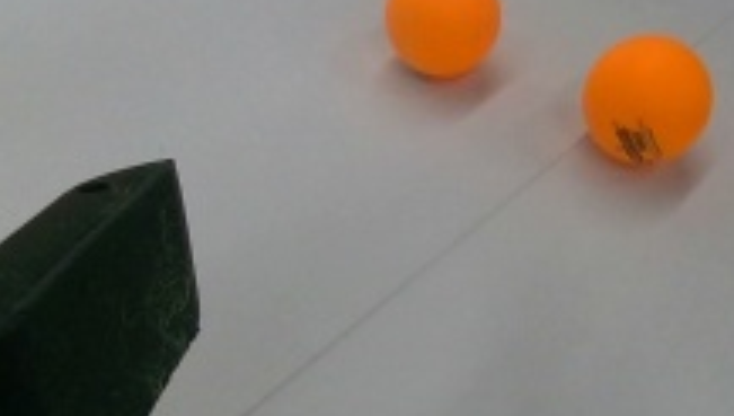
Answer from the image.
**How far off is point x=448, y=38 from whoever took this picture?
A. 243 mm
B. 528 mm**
A. 243 mm

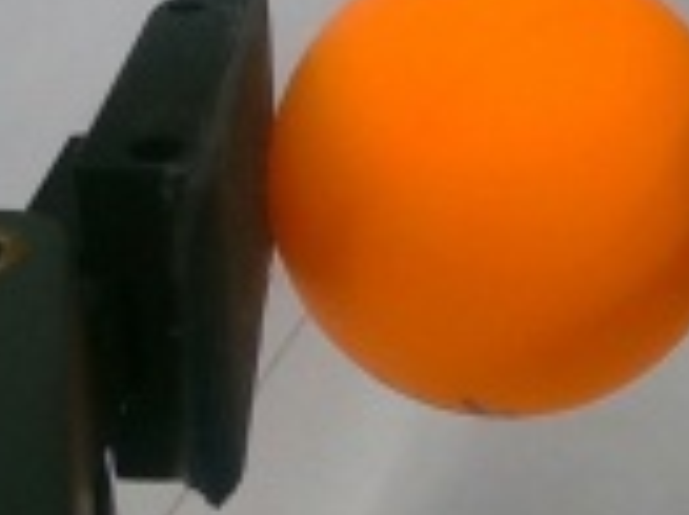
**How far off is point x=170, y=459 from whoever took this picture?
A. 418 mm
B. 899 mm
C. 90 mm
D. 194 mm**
C. 90 mm

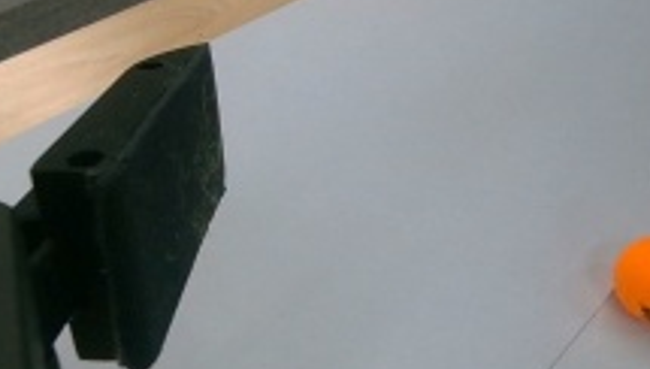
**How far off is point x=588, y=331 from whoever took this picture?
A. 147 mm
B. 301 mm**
B. 301 mm

